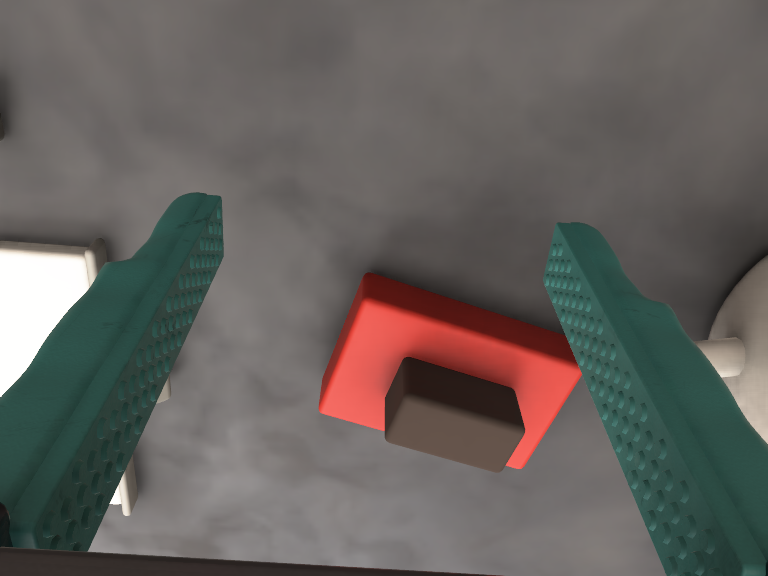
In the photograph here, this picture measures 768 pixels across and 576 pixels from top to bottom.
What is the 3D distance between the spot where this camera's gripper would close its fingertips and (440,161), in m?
0.03

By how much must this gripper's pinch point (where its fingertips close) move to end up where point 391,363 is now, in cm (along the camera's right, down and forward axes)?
(0.1, 3.4, 2.9)

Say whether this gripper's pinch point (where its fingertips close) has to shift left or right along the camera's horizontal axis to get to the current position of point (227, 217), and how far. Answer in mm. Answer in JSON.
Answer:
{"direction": "left", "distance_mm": 46}

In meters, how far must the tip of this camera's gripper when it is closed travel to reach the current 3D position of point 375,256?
0.03

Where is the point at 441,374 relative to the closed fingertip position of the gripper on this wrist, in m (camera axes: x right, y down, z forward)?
(0.016, 0.037, 0.024)

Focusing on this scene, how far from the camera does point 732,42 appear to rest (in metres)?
0.17

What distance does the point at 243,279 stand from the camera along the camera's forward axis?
0.20m

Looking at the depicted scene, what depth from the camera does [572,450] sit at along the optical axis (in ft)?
0.78

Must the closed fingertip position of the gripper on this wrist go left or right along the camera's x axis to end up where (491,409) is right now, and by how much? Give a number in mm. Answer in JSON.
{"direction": "right", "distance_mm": 29}

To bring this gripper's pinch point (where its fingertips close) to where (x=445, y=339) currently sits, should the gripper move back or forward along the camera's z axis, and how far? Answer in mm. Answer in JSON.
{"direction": "forward", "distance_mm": 25}

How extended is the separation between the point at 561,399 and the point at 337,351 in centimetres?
6.9

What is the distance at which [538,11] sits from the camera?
167 mm

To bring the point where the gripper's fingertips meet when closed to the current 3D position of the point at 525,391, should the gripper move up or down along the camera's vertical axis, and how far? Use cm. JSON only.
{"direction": "down", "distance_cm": 4.3}

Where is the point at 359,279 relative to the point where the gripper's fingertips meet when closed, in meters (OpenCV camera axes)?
(-0.008, 0.010, 0.036)

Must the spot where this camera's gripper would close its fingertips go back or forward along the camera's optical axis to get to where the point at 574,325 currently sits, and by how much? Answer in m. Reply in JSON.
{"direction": "back", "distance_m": 0.024}

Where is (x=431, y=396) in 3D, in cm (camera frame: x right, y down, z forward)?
(1.3, 2.9, 18.1)

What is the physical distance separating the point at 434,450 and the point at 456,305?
0.143 feet

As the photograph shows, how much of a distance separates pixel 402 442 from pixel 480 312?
4.7 centimetres

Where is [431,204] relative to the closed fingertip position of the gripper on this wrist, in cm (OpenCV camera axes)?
(1.3, -1.2, 2.4)

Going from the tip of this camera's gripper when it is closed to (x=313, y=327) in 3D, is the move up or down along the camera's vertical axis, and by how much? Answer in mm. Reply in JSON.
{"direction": "down", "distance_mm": 25}
